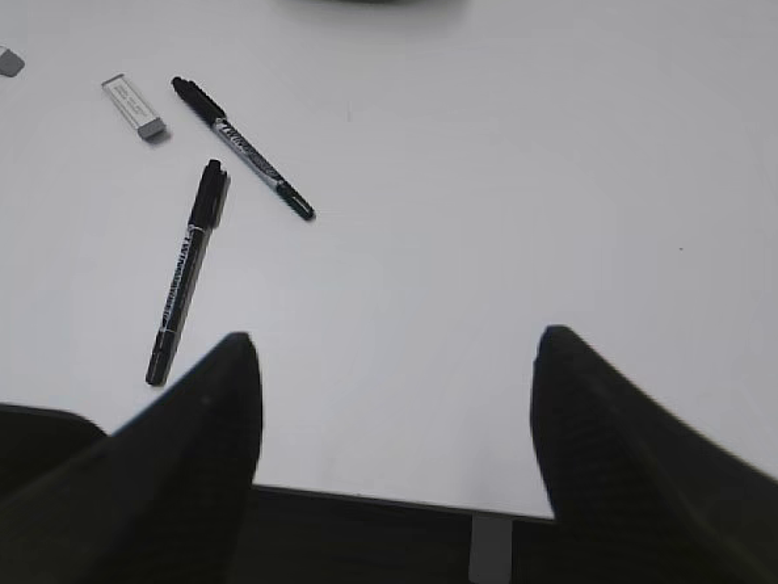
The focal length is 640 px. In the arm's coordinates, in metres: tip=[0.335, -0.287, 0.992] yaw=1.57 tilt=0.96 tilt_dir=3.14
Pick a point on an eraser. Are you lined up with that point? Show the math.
Eraser: at (133, 105)
Going straight down, the gripper lands at: (394, 529)
Error right in the image ≈ -0.161 m
Error up in the image ≈ 0.244 m
Image right, in the arm's axes = (cos(yaw), sin(yaw)) = (cos(1.57), sin(1.57)) = (0.001, 1.000)
Image up, in the arm's axes = (-sin(yaw), cos(yaw)) = (-1.000, 0.001)
Move = error right × image right + error up × image up = -0.161 × (0.001, 1.000) + 0.244 × (-1.000, 0.001) = (-0.244, -0.161) m
Goal = tip + move = (0.335, -0.287) + (-0.244, -0.161) = (0.091, -0.448) m
Length of the move = √((-0.244)² + (-0.161)²) = 0.292 m
Lined up (within 0.02 m)? 0.292 ≥ 0.02, so no
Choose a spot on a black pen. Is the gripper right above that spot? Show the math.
Black pen: at (188, 91)
Going straight down, the gripper lands at: (394, 529)
Error right in the image ≈ -0.130 m
Error up in the image ≈ 0.258 m
Image right, in the arm's axes = (cos(yaw), sin(yaw)) = (cos(1.57), sin(1.57)) = (0.001, 1.000)
Image up, in the arm's axes = (-sin(yaw), cos(yaw)) = (-1.000, 0.001)
Move = error right × image right + error up × image up = -0.130 × (0.001, 1.000) + 0.258 × (-1.000, 0.001) = (-0.258, -0.130) m
Goal = tip + move = (0.335, -0.287) + (-0.258, -0.130) = (0.077, -0.417) m
Length of the move = √((-0.258)² + (-0.130)²) = 0.289 m
Lined up (within 0.02 m)? 0.289 ≥ 0.02, so no
